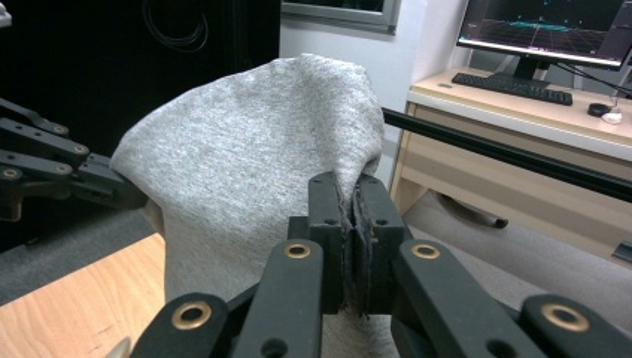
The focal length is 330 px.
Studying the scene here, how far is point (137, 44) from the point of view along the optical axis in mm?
1280

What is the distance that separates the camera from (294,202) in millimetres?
125

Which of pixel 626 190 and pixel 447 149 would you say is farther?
pixel 447 149

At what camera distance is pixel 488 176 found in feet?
4.046

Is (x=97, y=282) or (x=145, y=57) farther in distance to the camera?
(x=145, y=57)

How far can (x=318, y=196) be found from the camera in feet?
0.302

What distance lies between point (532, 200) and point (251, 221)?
1.316m

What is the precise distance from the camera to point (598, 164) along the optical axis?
38.56 inches

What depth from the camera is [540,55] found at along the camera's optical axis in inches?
51.29

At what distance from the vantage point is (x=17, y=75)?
41.80 inches

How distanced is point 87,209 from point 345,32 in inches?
57.15

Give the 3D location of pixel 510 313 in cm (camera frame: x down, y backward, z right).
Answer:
(2.6, -6.1, 3.7)

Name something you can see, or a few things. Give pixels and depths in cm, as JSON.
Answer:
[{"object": "monitor", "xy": [544, 29], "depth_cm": 126.1}, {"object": "beanie", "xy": [246, 172], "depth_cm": 14.6}]

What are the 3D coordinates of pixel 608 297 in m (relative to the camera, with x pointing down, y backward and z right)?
(0.496, -1.347, 1.227)

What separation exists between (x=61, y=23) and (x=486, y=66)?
6.130ft

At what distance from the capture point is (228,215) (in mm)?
137

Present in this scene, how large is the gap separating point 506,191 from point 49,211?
74.52 inches
